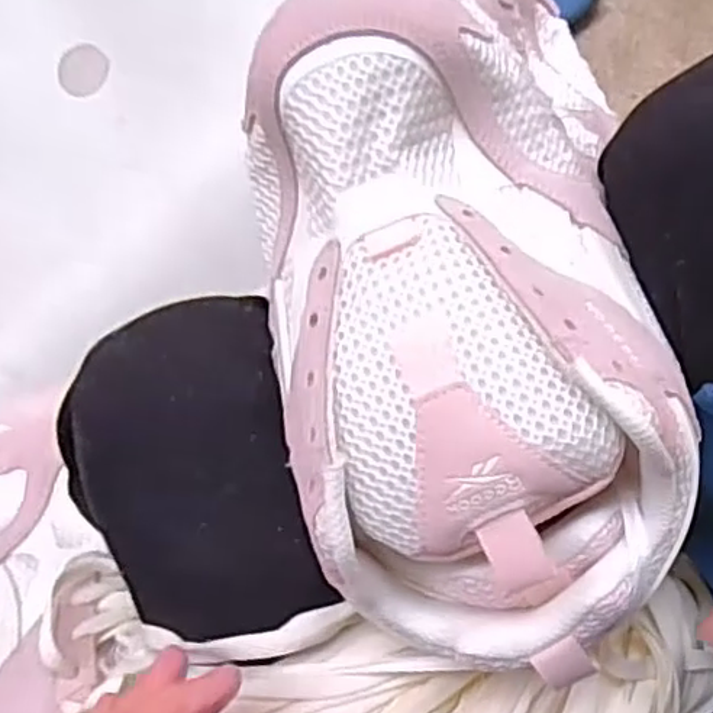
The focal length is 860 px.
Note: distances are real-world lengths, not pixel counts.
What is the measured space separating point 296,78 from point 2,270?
26.91 inches

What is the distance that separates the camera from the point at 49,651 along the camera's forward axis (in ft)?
1.229

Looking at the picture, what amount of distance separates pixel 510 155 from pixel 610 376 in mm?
94

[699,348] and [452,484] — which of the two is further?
[699,348]

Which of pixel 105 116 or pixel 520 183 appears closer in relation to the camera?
pixel 520 183

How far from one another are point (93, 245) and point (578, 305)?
2.277ft

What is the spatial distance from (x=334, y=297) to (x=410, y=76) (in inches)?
2.69

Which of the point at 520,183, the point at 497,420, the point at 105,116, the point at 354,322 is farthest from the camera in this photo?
the point at 105,116

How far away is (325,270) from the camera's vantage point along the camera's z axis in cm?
26.8

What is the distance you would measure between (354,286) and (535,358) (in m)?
0.058

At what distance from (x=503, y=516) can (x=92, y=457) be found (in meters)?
0.165

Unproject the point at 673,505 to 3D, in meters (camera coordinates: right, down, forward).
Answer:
(0.095, 0.044, 0.244)

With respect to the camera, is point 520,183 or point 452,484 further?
point 520,183

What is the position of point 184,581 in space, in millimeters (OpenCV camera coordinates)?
(-58, 81, 314)

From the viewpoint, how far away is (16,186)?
90.1cm

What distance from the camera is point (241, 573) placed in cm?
30.4

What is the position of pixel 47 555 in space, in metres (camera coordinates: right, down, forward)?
(-0.135, 0.092, 0.414)

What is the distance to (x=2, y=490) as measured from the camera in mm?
439

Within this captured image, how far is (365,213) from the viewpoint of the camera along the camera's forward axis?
26.7 cm

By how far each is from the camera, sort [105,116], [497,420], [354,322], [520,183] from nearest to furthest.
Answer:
[497,420] → [354,322] → [520,183] → [105,116]

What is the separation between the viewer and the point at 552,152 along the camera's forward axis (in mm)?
295

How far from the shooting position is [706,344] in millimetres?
270

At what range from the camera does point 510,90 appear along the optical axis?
0.288m
